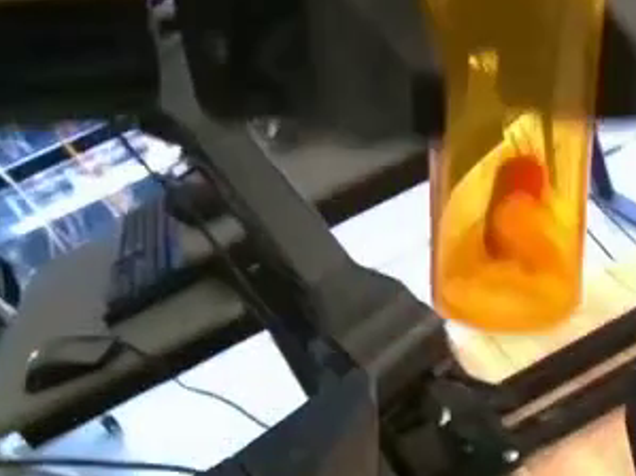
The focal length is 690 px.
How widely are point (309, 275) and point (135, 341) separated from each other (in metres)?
0.462

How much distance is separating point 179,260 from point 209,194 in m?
0.477

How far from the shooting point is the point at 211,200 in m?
0.500

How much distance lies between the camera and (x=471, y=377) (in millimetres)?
571

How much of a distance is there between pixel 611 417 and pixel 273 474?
0.485m

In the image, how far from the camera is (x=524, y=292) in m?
0.098

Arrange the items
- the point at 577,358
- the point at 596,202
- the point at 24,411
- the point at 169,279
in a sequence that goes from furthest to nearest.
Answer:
1. the point at 596,202
2. the point at 169,279
3. the point at 24,411
4. the point at 577,358

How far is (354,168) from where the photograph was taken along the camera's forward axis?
84.5cm

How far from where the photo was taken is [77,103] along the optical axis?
0.152m

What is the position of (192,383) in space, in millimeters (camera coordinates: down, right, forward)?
(173, -144, 845)

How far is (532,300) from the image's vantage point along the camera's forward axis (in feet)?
0.321

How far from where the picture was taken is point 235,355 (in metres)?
0.846

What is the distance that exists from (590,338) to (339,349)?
0.779 ft

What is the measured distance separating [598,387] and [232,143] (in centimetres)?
32.8

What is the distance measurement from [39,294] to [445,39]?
1189 millimetres

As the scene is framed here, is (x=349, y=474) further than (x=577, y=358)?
No

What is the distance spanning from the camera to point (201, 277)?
949mm

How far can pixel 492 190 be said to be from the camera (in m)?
0.095

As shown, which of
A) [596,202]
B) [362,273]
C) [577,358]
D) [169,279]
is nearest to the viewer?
[362,273]

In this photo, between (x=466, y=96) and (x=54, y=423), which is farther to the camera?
(x=54, y=423)

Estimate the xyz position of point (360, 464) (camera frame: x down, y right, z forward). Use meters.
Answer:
(0.029, 0.006, 0.089)

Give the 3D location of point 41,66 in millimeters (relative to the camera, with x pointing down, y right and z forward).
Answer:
(-33, -53, 149)

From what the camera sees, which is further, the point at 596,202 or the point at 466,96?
the point at 596,202
